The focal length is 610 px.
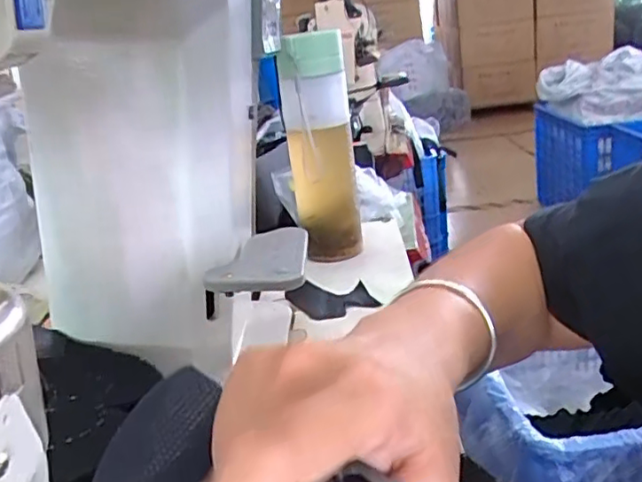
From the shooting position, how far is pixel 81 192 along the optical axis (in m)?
0.40

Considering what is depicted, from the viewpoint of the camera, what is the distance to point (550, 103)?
7.825 feet

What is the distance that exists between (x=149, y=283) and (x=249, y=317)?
0.14 m

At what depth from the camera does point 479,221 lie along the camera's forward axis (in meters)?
2.68

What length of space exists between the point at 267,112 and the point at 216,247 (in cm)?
50.8

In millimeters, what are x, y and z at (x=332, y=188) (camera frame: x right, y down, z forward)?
(13, -57, 658)

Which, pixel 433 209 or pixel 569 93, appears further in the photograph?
pixel 569 93

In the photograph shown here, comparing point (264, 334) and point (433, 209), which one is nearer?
point (264, 334)

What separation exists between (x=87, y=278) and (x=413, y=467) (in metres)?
0.30

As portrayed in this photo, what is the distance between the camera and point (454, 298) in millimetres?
293

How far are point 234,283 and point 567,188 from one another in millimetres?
2200

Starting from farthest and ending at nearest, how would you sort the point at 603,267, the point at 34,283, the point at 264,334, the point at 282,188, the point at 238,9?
the point at 282,188, the point at 34,283, the point at 264,334, the point at 238,9, the point at 603,267

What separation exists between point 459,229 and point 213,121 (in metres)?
2.25

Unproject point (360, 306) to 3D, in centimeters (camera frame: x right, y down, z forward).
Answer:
(3.7, 6.1, 56.3)

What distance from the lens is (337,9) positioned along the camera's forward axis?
1096mm

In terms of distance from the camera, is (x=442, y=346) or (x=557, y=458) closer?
(x=442, y=346)

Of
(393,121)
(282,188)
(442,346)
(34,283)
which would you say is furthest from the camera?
(393,121)

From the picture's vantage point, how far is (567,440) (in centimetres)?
61.0

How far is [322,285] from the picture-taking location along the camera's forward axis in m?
0.60

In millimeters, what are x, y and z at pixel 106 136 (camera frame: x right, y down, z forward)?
(-136, -66, 384)

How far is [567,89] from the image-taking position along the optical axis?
2.32 metres

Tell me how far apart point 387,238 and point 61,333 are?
1.296 feet

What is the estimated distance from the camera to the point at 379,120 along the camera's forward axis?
137.4 cm
